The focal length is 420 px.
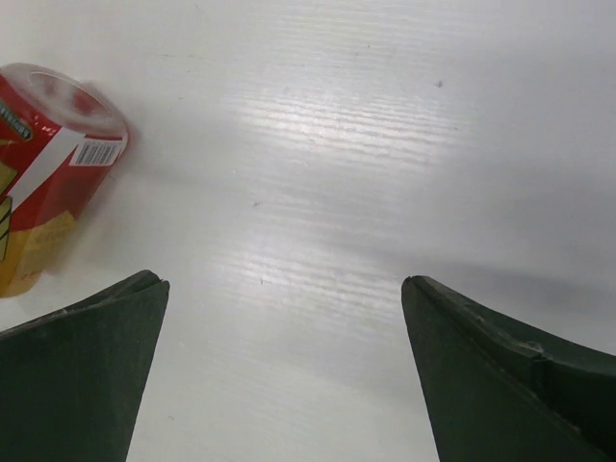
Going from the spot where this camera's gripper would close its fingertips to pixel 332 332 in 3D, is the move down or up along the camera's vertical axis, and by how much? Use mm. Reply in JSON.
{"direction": "down", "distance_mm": 41}

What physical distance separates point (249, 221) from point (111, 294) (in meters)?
0.137

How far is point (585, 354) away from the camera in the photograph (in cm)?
8.0

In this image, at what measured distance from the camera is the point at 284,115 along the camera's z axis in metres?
0.235

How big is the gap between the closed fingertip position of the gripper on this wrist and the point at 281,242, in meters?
0.095

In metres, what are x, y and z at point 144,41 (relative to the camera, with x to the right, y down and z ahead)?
(-0.104, -0.120, 0.256)

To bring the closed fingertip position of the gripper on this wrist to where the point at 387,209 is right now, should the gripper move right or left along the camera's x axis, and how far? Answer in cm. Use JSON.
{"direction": "right", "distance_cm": 5.1}

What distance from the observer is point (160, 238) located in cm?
26.9

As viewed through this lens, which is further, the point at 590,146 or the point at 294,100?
the point at 294,100

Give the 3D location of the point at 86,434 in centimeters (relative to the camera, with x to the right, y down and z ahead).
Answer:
(-5.0, 4.6, 9.1)

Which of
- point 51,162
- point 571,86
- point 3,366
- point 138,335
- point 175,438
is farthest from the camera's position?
point 175,438

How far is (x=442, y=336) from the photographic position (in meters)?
0.114

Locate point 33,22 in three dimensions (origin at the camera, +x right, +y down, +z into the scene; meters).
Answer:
(-0.195, -0.148, 0.281)

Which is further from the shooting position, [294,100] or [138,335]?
[294,100]

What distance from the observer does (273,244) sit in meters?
0.245

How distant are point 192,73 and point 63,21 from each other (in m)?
0.112

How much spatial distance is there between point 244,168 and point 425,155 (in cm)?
10.2

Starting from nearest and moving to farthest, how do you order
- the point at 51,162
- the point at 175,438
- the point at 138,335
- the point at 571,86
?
the point at 138,335, the point at 571,86, the point at 51,162, the point at 175,438

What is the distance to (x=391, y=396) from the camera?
9.21 inches

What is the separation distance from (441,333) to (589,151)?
5.42 inches

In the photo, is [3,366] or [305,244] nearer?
[3,366]

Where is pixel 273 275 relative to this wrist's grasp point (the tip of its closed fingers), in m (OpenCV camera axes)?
(-0.011, 0.009, 0.098)

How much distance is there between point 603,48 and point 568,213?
74mm

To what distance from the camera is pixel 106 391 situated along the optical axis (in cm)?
10.1

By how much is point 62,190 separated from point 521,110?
9.78 inches

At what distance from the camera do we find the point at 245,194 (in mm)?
247

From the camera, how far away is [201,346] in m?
0.269
